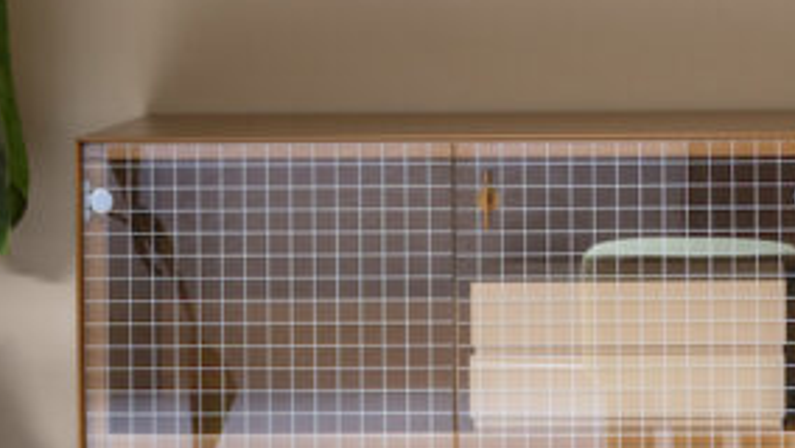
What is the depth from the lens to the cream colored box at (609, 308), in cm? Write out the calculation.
Edges: (470, 320), (786, 310)
Real span across the line of sight ≈ 33.8 cm
Span in pixels = √((786 − 470)² + (320 − 310)²) = 316 px
Focal length ≈ 2530 px
Distance = focal length × real span ÷ span in pixels = 2530 × 33.8 ÷ 316 = 270.6 cm
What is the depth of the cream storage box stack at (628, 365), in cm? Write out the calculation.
Edges: (470, 355), (786, 355)
Real span across the line of sight ≈ 33.7 cm
Span in pixels = 786 − 470 = 316 px
Distance = focal length × real span ÷ span in pixels = 2530 × 33.7 ÷ 316 = 269.8 cm
